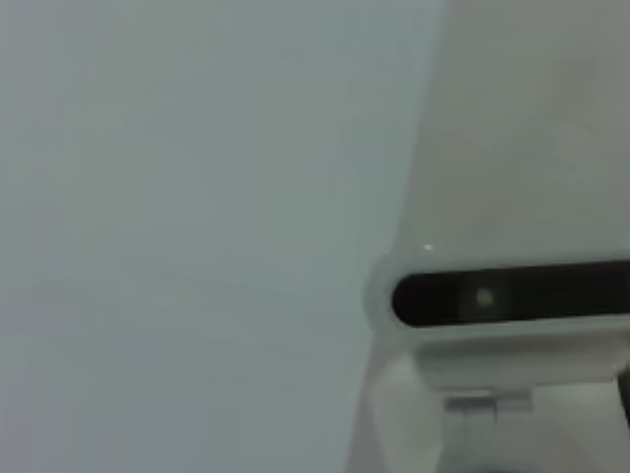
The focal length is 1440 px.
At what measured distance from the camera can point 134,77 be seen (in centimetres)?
89.0

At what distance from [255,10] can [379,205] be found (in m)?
0.143

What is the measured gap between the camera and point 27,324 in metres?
0.899

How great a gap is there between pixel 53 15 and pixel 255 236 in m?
0.184

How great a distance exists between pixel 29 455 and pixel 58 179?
0.571 feet

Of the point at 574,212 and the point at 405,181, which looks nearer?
the point at 405,181

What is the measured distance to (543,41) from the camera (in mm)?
1876

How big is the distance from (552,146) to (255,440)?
1.068m

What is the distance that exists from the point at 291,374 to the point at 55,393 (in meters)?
0.148

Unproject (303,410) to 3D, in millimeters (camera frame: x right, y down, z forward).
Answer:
(-8, 110, 913)

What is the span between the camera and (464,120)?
6.198 feet

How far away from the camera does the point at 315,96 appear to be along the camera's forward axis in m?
0.896

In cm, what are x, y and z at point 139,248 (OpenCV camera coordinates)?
(-11.0, 0.7, 89.9)

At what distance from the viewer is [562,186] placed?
6.254 feet

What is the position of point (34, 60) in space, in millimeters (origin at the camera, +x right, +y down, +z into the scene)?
(-172, -108, 886)

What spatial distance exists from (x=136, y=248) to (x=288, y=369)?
0.122m

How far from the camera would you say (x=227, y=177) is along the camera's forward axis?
897mm

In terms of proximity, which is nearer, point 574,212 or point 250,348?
point 250,348

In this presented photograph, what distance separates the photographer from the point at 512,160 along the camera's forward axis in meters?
1.901

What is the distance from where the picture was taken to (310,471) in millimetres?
917
